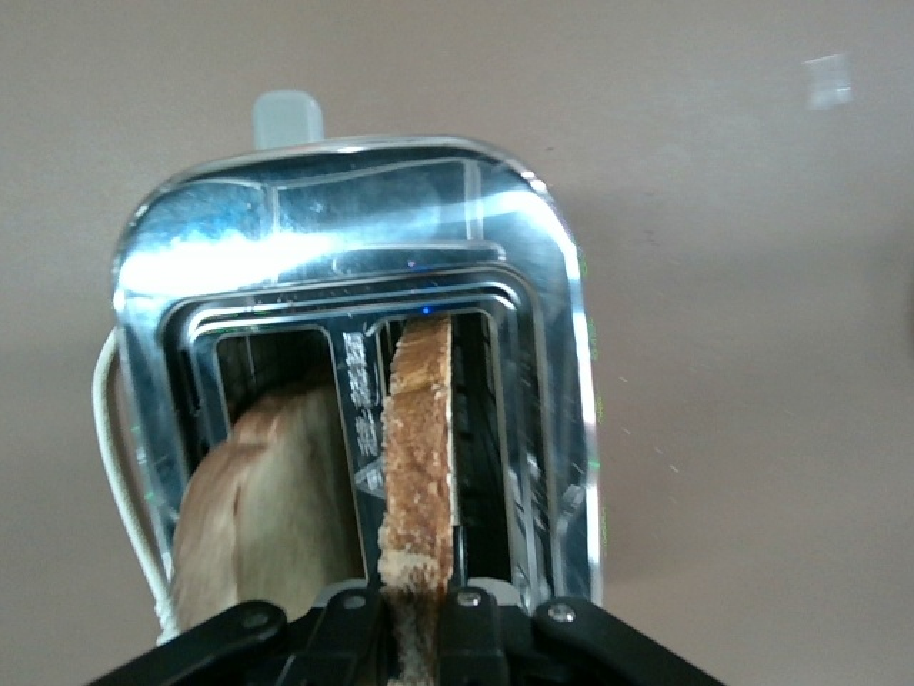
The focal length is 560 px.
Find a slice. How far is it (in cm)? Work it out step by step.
Pixel: (417, 539)
Endpoints: (386, 500), (450, 500)
Size in the image = 450 − 386 = 64 px
Actual size ≈ 1.5 cm
Depth = focal length × actual size / size in the image = 560 × 1.5 / 64 = 13.1 cm
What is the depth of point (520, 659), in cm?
10.7
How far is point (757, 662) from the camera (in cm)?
41.9
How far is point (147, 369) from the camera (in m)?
0.175
